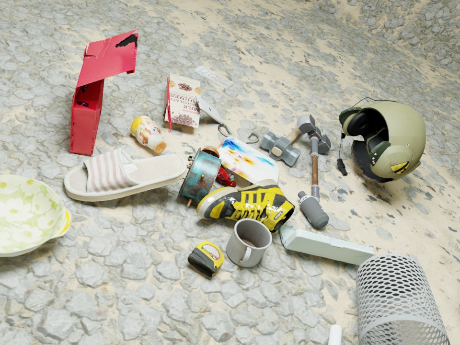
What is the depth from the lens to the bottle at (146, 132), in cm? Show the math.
Edges: (134, 118), (162, 151)
Real size across the view: about 10.9 cm
Size in the image = sqrt((162 - 134)^2 + (151 - 118)^2) = 43 px
Focal length: about 440 px
Distance from the camera = focal length * real size / size in the image = 440 * 10.9 / 43 = 111.5 cm
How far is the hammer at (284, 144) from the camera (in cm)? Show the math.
Edges: (305, 114), (276, 160)
Real size across the view: about 17.2 cm
Size in the image = sqrt((305 - 276)^2 + (160 - 114)^2) = 54 px
Distance from the camera = focal length * real size / size in the image = 440 * 17.2 / 54 = 140.1 cm
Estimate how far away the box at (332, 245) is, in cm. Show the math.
Edges: (279, 234), (373, 255)
Real size across the view: about 22.3 cm
Size in the image = sqrt((373 - 279)^2 + (255 - 234)^2) = 96 px
Distance from the camera = focal length * real size / size in the image = 440 * 22.3 / 96 = 102.2 cm
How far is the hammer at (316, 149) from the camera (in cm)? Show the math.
Edges: (301, 116), (318, 200)
Real size across the view: about 24.9 cm
Size in the image = sqrt((318 - 301)^2 + (200 - 116)^2) = 86 px
Distance from the camera = focal length * real size / size in the image = 440 * 24.9 / 86 = 127.4 cm
